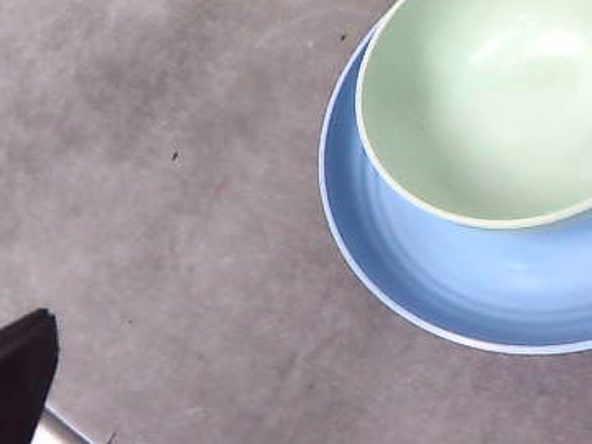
<question>In this image, how far are the gripper's fingertips from the pale mint-green ridged ceramic bowl near (x=530, y=76)?</question>
<answer>0.264 metres</answer>
